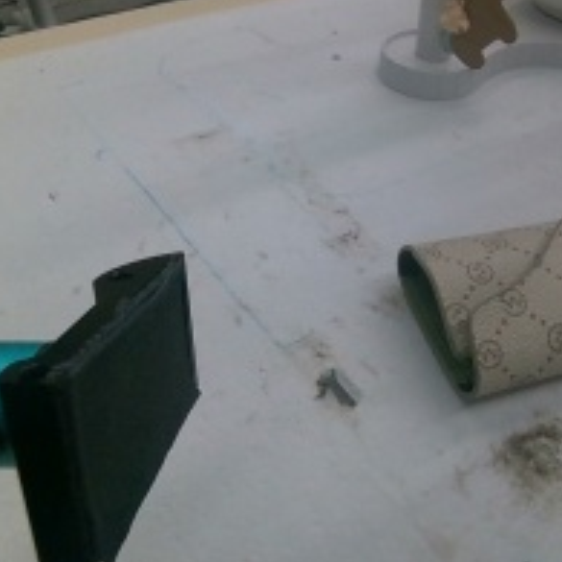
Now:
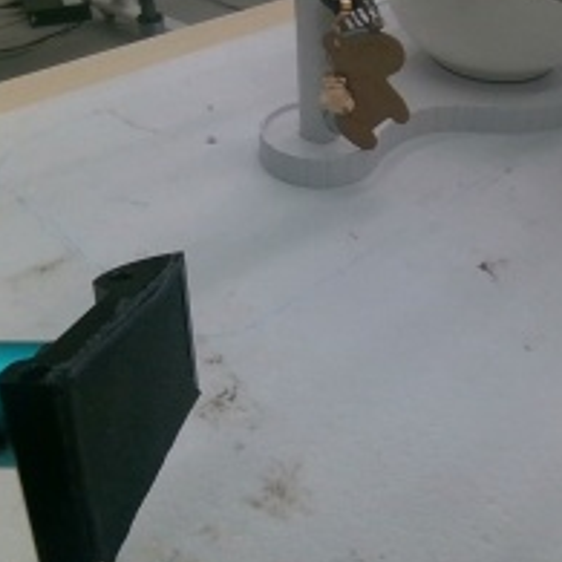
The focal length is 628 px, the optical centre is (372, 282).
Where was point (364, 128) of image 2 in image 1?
[475, 48]
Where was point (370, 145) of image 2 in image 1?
[478, 65]
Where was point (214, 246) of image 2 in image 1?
[339, 133]
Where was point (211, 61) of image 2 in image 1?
out of view
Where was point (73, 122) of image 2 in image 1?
[220, 35]
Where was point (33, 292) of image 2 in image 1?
[194, 152]
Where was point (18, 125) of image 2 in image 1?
[175, 34]
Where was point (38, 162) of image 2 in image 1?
[193, 62]
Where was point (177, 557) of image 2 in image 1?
[313, 334]
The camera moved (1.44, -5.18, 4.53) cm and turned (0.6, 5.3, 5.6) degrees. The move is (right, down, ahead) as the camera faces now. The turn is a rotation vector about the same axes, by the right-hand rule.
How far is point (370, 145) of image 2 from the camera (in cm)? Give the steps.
Same point in image 1: (478, 65)
Lens distortion: small
Without the rotation = (478, 65) rotated by (-0.6, -5.3, -5.6) degrees = (398, 68)
Parallax in y = 68 - 145 = -77 px
Pixels from centre = 68 - 282 = -214 px
Depth = (focal length · move down - pixels from centre · move ahead) / parallax = (628 · (-5.18) - (-214) · 4.53) / (-77) = (-3253.04 - (-969.42)) / (-77) = -2283.62 / (-77) = 29.7 cm
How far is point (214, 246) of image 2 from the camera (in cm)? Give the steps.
Same point in image 1: (339, 133)
Lens distortion: small
Without the rotation = (339, 133) rotated by (-0.6, -5.3, -5.6) degrees = (266, 145)
Parallax in y = 145 - 246 = -101 px
Pixels from centre = 145 - 282 = -137 px
Depth = (focal length · move down - pixels from centre · move ahead) / parallax = (628 · (-5.18) - (-137) · 4.53) / (-101) = (-3253.04 - (-620.61)) / (-101) = -2632.43 / (-101) = 26.1 cm
